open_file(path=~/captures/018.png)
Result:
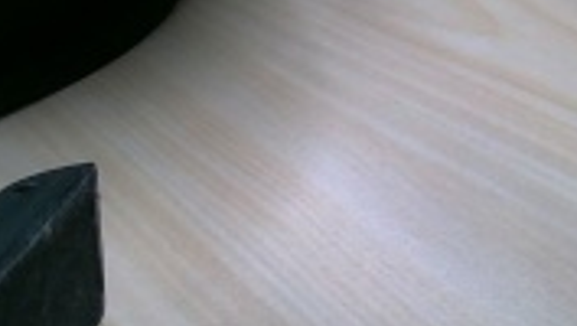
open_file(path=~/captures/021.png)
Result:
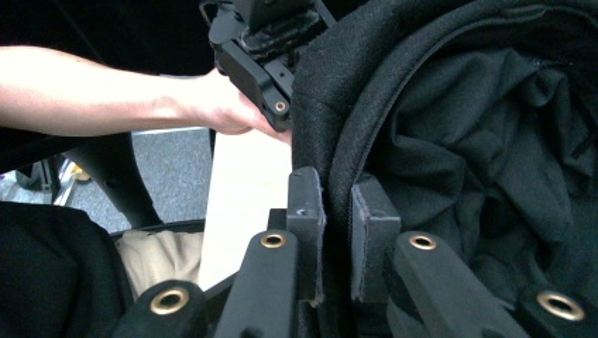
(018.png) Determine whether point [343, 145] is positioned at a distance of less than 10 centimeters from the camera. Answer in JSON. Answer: {"result": false}
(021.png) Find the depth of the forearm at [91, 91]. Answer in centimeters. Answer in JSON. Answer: {"result_cm": 27.0}
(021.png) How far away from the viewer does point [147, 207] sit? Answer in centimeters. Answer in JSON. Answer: {"result_cm": 54.4}
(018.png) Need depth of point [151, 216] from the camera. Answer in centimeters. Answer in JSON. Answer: {"result_cm": 18.2}
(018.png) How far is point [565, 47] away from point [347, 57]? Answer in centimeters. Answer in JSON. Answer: {"result_cm": 6.1}
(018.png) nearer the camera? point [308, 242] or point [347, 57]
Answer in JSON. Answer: {"result": "point [308, 242]"}
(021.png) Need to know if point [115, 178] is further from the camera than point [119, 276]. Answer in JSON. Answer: {"result": true}
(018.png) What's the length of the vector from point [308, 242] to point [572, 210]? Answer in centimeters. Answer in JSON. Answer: {"result_cm": 6.2}
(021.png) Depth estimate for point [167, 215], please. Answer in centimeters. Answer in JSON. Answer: {"result_cm": 97.8}
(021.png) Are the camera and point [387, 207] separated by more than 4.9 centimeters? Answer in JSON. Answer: {"result": true}
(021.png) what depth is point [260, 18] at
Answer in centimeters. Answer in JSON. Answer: {"result_cm": 17.7}
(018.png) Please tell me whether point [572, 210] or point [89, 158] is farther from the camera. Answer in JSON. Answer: {"result": "point [89, 158]"}
